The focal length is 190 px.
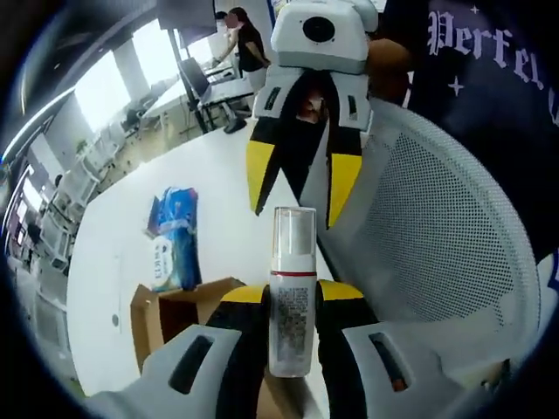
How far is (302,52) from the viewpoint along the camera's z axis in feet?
0.352

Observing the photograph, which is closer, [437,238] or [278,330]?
[278,330]

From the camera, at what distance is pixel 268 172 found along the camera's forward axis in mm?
124

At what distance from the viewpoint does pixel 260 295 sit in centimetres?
9.0

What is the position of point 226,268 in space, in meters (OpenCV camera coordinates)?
(-0.124, 0.133, 0.345)

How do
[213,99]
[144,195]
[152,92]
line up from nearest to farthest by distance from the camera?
1. [144,195]
2. [213,99]
3. [152,92]

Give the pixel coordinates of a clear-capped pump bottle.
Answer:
[292,288]

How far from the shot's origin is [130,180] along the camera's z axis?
0.628m

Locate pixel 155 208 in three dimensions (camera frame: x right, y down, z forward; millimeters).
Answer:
(-357, 15, 410)

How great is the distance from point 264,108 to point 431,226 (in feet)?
0.739

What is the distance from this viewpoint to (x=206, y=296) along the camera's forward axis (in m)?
0.276

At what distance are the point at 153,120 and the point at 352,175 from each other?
4782 millimetres

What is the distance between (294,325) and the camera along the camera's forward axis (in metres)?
0.090

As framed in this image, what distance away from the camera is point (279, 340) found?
3.51 inches

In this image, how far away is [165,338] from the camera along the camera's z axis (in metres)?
0.184

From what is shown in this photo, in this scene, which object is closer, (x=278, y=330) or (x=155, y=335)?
(x=278, y=330)

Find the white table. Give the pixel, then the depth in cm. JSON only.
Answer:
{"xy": [218, 166], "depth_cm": 55.1}

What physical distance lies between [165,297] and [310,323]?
0.278m

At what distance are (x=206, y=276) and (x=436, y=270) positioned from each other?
0.400m
